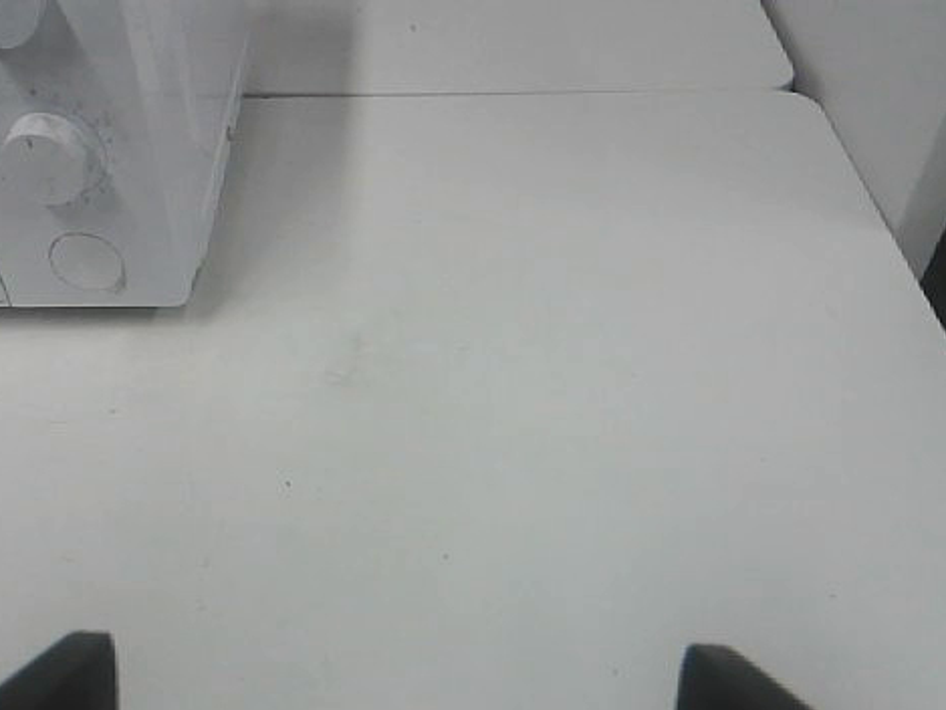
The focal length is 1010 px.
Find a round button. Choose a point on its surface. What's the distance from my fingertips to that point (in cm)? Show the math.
Where the fingertips would meet: pixel (407, 709), depth ≈ 12.0 cm
Round button: pixel (89, 261), depth ≈ 49.3 cm
Ahead = object depth − fingertip depth = 49.3 − 12.0 = 37.3 cm
Right of the fingertips ≈ -15.4 cm
Down from the fingertips ≈ -12.2 cm
Straight-line distance = √(ahead² + right² + down²) = √(37.3² + (-15.4)² + (-12.2)²) = 42.2 cm
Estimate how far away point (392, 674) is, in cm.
38.2
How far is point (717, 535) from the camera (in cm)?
42.3
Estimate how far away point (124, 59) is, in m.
0.42
